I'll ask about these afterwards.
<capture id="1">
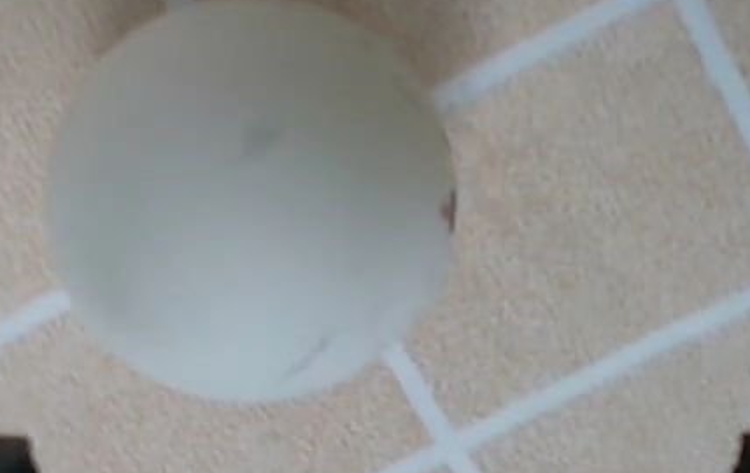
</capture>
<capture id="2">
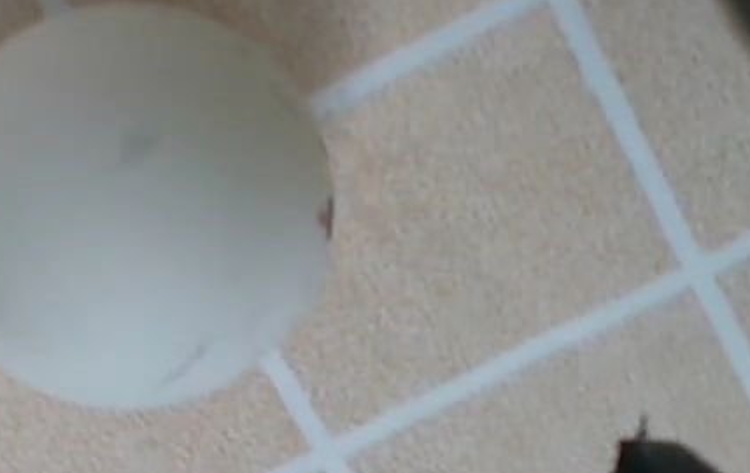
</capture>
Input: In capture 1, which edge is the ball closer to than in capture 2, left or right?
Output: Right
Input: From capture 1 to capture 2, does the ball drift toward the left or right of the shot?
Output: Left
